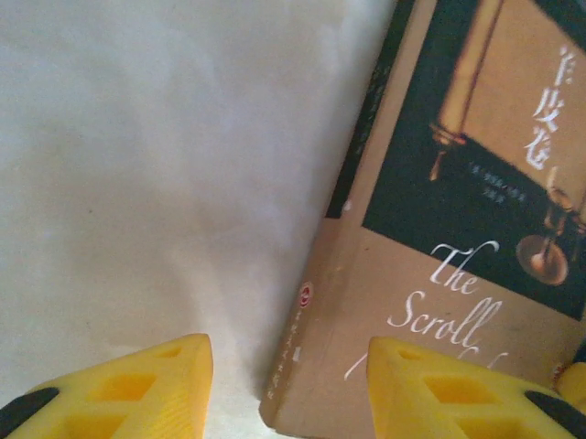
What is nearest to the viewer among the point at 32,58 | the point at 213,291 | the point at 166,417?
the point at 166,417

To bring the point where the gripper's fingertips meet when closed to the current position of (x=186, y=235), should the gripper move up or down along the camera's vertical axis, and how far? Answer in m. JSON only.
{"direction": "up", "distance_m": 0.031}

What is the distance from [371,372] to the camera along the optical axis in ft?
0.294

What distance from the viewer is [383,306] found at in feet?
0.353

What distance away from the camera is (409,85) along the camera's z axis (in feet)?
0.356

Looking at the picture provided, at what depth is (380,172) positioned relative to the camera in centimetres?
10.6

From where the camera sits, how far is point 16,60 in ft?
0.264

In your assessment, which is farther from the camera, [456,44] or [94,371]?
[456,44]

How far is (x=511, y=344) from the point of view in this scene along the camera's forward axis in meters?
0.139

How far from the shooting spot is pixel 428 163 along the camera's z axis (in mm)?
114

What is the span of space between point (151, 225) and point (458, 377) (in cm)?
8.0

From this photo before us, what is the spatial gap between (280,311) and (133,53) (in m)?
0.083

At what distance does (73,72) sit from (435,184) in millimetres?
106

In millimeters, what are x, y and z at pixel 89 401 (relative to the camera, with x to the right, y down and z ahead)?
(-34, 31, 60)

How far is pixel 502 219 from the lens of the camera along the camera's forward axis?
0.433 feet

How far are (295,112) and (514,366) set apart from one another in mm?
130

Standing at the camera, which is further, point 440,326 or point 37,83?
point 440,326

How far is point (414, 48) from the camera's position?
108 millimetres

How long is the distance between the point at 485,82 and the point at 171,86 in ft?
0.342

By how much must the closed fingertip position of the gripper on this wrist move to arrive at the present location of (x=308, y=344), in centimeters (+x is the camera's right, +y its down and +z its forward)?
(0.5, -0.1, 0.6)

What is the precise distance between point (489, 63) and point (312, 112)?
0.218 ft

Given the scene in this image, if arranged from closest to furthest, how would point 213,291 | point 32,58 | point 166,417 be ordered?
point 166,417 → point 32,58 → point 213,291

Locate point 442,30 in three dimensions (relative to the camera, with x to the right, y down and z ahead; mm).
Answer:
(49, -61, 113)

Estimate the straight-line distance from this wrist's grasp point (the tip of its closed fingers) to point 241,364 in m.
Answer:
0.022

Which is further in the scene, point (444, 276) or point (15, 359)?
point (444, 276)

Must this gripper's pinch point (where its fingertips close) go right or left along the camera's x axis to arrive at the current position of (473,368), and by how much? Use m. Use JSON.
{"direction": "right", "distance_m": 0.037}

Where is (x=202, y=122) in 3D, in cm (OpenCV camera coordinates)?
(-2.3, -2.8, 9.9)
